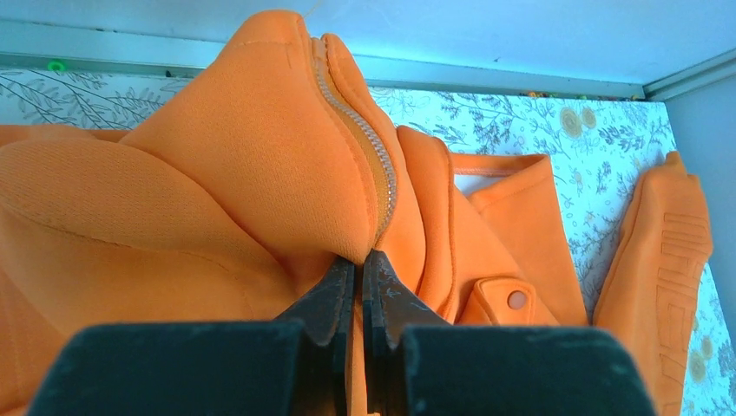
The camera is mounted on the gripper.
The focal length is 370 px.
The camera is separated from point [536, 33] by 343 mm.
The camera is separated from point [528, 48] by 370 mm.
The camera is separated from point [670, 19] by 363 mm.
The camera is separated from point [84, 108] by 210 mm.
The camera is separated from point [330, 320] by 77 mm.
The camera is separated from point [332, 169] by 126 mm.
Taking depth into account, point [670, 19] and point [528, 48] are 140 mm apart.
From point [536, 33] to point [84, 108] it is 360 mm.
